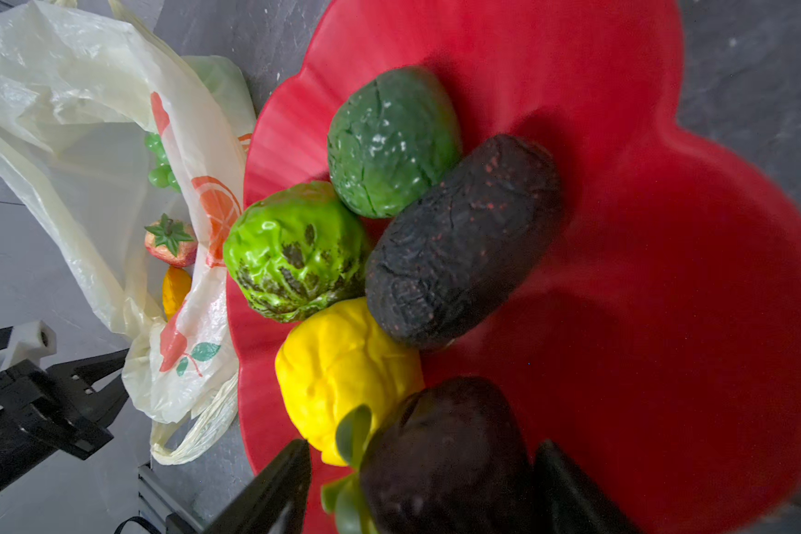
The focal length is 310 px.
If the yellow fruit at (176, 283) and the green bumpy ball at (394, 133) were slid sideways until both sat on one line of sight from the camera, which would be hidden behind the other, the green bumpy ball or the yellow fruit at (176, 283)? the yellow fruit
To wedge a folded napkin into the gap between the green bumpy ball and the yellow fruit at (176, 283), which side of the green bumpy ball should it go against, from the camera's view: left or right? left
When the wrist drifts left in the image from above the yellow fruit at (176, 283), is it going toward or away from the green bumpy ball? away from
Suppose one were moved onto the camera's line of sight to the other, both keeping their distances. Which of the dark brown wrinkled fruit at (447, 484) or the yellow fruit at (176, 283) would be blocked? the yellow fruit
